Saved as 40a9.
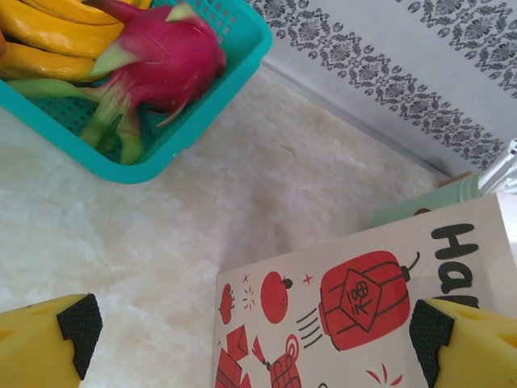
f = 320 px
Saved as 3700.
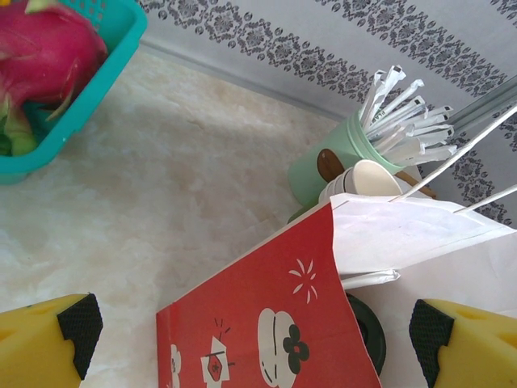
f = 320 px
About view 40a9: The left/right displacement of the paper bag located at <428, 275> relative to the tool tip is 7.7 centimetres to the right.
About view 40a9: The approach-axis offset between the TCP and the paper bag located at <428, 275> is 4.2 centimetres.
